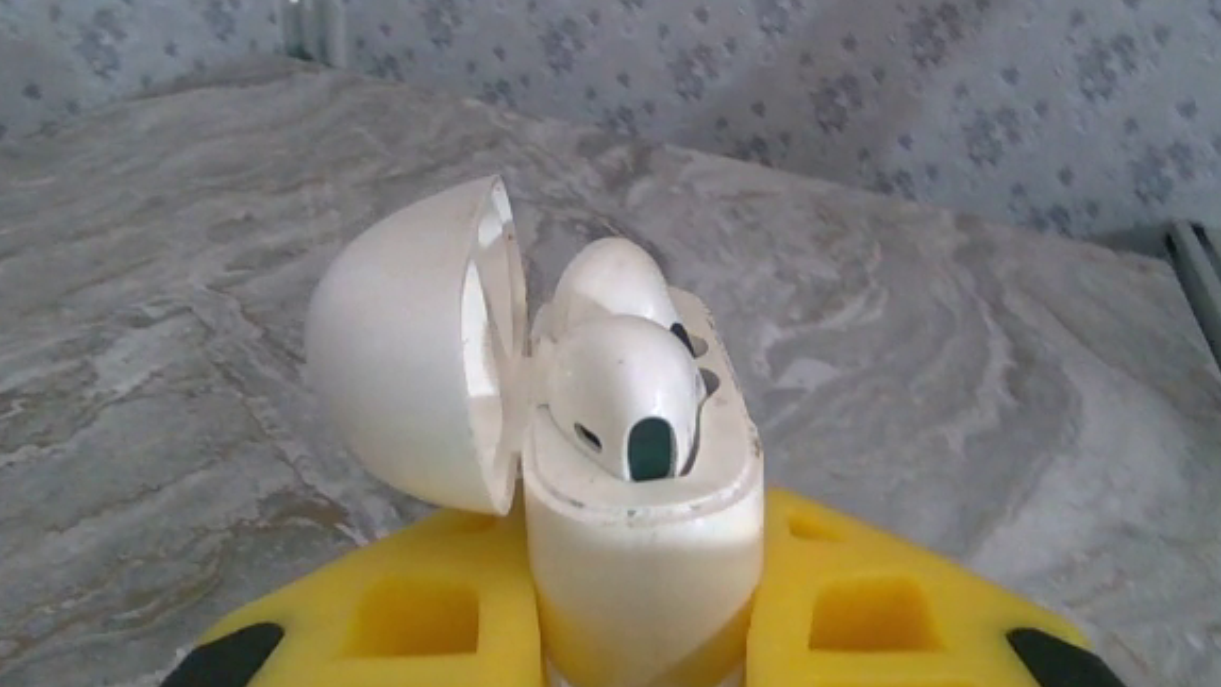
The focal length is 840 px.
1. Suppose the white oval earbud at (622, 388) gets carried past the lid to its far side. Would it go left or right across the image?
Left
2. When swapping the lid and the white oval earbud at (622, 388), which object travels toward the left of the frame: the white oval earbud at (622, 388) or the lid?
The white oval earbud
